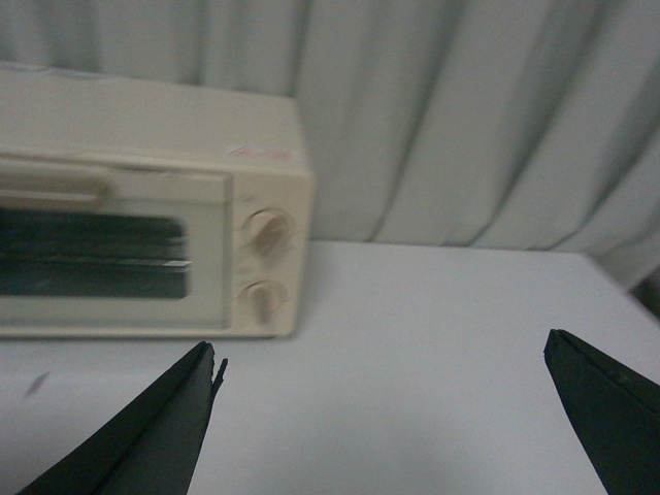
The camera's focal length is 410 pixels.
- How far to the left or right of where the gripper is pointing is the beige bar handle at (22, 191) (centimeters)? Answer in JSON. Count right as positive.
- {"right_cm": -20.6}
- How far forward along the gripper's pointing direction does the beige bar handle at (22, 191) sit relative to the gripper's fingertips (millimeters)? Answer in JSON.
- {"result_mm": 169}
